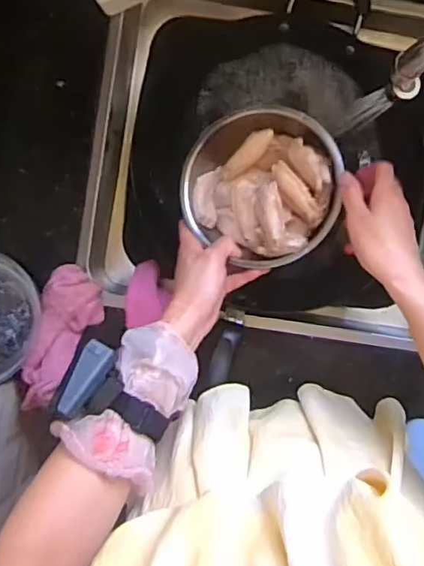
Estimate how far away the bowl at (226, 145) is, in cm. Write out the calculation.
Edge pixels: (178, 195), (339, 195)
Real span ≈ 17.5 cm
Span in pixels = 339 - 178 = 161 px
Focal length ≈ 560 px
Depth = focal length × real span / span in pixels = 560 × 17.5 / 161 = 60.9 cm
